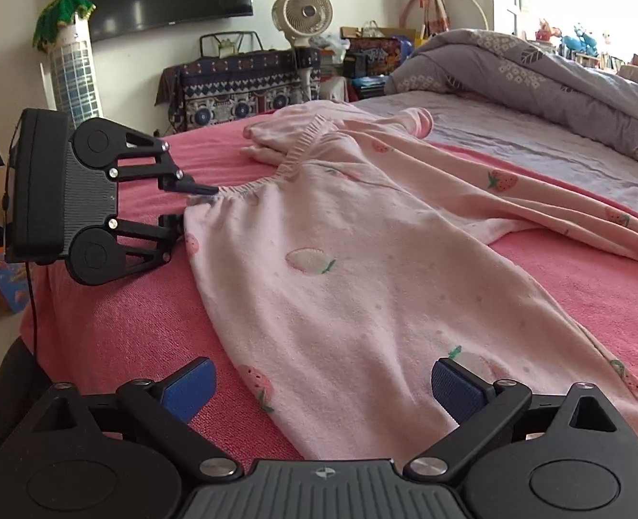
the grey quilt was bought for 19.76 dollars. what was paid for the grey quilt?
19.76 dollars
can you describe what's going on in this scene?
light pink clothing with a strawberry print is laid out on a bright pink cover on a bed, with black grippers around it, one of them right at the waistband. a grey quilt is bunched up further back on the bed. behind that there's a fan, a dark screen on the wall and a cloth-covered surface with various things on it.
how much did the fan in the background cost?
can't tell the fan's price from a photo.
Depth estimate for the red blanket at (135, 319), please.
That's 8.4 in.
hey which is further back, the pink trousers at (366, 253) or the surface at (558, 404)
The pink trousers at (366, 253) sit farther back.
